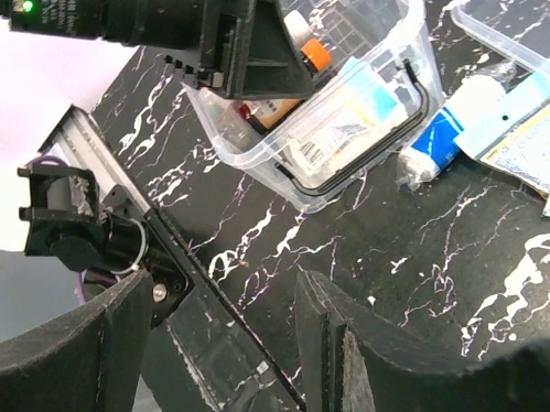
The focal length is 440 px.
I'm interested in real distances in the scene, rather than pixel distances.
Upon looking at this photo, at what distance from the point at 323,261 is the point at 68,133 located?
0.487 metres

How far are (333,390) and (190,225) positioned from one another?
393 mm

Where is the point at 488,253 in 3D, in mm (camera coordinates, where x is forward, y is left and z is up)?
(317, -152, -35)

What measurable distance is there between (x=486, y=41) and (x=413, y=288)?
205 mm

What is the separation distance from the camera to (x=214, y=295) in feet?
1.394

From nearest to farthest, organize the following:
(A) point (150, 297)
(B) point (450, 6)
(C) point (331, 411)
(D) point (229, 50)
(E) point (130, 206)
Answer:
(C) point (331, 411) < (A) point (150, 297) < (D) point (229, 50) < (B) point (450, 6) < (E) point (130, 206)

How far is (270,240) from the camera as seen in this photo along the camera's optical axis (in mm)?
412

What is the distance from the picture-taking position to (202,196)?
474 millimetres

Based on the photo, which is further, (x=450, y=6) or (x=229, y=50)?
(x=450, y=6)

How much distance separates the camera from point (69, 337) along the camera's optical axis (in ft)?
0.266

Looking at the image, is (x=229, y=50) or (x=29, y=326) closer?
(x=229, y=50)

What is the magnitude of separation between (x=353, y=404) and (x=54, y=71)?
26.67 inches

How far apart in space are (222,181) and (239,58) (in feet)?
0.687

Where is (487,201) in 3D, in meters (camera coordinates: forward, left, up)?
(0.330, -0.157, 0.003)

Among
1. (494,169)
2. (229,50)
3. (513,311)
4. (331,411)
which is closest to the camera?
(331,411)

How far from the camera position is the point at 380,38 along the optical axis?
0.428 meters

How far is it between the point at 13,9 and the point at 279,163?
18.2cm

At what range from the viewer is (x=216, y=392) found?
0.385 m

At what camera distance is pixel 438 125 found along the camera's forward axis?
1.102ft

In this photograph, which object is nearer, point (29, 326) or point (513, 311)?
point (513, 311)

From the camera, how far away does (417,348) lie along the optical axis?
80mm

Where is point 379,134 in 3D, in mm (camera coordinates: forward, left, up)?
(351, -82, 56)

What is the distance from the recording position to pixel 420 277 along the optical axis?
33.4cm
